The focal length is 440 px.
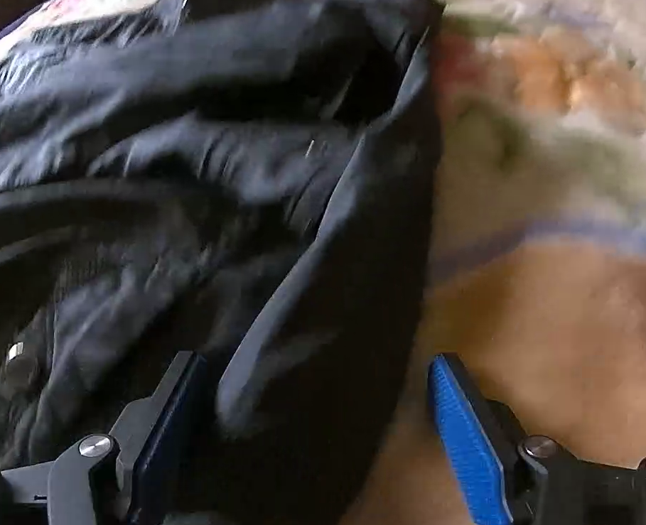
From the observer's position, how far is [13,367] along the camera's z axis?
0.12 meters

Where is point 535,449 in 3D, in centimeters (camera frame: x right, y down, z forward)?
(3.9, 3.5, 7.1)

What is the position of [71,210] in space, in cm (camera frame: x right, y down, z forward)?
(-10.1, -2.1, 15.9)

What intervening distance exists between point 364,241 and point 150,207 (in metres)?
0.09

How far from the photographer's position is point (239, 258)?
0.478 ft

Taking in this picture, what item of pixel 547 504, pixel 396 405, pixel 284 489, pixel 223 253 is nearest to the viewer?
pixel 547 504

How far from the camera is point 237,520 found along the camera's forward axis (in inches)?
3.41

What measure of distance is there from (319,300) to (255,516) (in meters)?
0.06

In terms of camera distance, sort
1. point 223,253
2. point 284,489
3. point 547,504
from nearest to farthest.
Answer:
point 547,504 < point 284,489 < point 223,253

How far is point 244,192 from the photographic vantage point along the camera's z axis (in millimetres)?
160

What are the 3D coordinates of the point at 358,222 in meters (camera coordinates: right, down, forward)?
(0.010, -0.011, 0.128)

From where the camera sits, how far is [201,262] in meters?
0.14

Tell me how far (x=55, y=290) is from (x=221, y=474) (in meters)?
0.10

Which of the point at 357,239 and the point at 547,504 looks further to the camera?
the point at 357,239

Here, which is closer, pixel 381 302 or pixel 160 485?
pixel 160 485

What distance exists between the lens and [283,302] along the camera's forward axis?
112mm

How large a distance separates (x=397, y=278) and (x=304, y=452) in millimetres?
57

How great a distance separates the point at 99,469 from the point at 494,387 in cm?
10.1

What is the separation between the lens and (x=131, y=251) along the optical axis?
149 millimetres

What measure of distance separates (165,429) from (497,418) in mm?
66

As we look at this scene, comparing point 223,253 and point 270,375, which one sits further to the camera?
point 223,253

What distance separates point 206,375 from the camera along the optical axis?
10.8 centimetres

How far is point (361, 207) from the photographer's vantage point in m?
0.13
